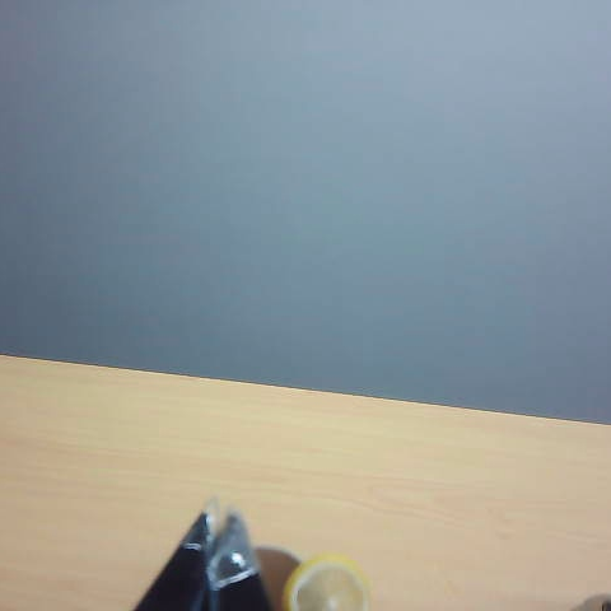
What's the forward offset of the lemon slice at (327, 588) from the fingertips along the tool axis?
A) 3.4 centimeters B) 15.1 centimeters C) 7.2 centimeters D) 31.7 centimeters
B
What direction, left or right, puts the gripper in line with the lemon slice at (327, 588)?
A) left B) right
B
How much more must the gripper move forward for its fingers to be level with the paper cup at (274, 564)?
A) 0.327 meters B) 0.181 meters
B
